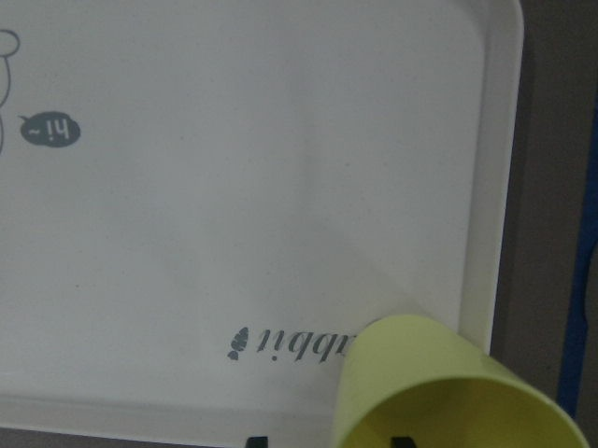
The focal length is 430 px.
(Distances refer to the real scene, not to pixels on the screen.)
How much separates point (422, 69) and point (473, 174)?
0.166 feet

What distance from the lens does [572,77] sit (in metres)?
0.19

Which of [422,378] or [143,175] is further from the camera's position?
[143,175]

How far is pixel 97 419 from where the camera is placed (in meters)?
0.22

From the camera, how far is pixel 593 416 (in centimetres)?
20.3

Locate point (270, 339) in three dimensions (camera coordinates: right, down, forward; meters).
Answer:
(-0.014, 0.053, 0.206)

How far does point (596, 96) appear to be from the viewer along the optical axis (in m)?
0.19

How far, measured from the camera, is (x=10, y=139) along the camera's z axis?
20.2 cm

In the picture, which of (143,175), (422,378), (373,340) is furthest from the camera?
(143,175)

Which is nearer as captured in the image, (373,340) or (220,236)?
(373,340)

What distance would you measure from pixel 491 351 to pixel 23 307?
0.23 metres

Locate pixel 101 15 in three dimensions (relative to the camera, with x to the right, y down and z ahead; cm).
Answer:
(-8.8, -9.4, 19.3)

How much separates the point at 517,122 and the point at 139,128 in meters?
0.17

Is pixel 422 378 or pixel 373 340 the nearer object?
pixel 422 378

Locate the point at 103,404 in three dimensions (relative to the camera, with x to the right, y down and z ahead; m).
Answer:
(-0.097, 0.088, 0.215)

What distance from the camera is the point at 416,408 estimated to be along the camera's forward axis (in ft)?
0.66

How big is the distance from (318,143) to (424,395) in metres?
0.12

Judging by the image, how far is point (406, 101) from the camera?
0.19 meters

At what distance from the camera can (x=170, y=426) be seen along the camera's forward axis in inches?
8.42

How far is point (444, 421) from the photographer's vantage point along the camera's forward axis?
19.5cm

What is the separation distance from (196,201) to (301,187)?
49 mm

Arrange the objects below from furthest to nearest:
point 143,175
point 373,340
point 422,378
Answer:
1. point 143,175
2. point 373,340
3. point 422,378

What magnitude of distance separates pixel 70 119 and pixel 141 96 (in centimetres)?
3.5
